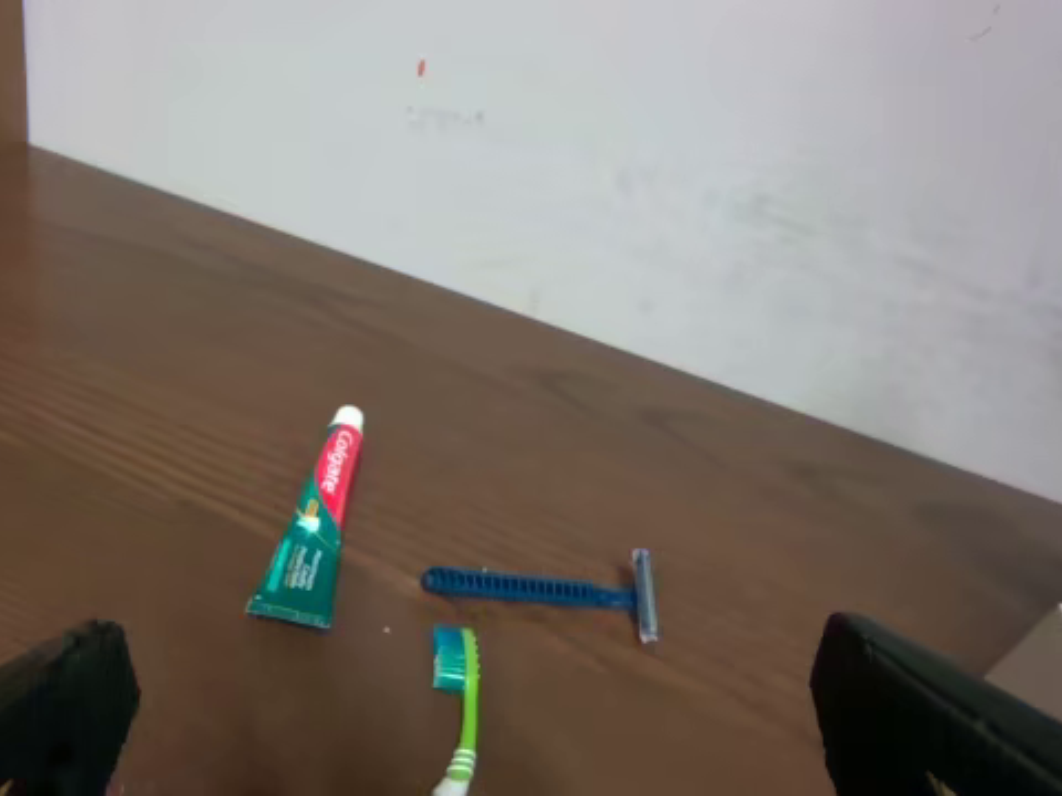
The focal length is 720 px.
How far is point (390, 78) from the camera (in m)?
0.56
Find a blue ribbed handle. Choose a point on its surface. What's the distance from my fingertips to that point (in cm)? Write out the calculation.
Where the fingertips would meet: pixel (449, 654), depth ≈ 9.5 cm
Blue ribbed handle: pixel (448, 582), depth ≈ 33.1 cm
Ahead = object depth − fingertip depth = 33.1 − 9.5 = 23.6 cm
Right of the fingertips ≈ -0.3 cm
Down from the fingertips ≈ 5.0 cm
Distance = √(ahead² + right² + down²) = √(23.6² + (-0.3)² + 5.0²) = 24.1 cm
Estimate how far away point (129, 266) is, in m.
0.52
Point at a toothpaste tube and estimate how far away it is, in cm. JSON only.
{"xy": [290, 598], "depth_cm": 29.6}
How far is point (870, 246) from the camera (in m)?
0.53
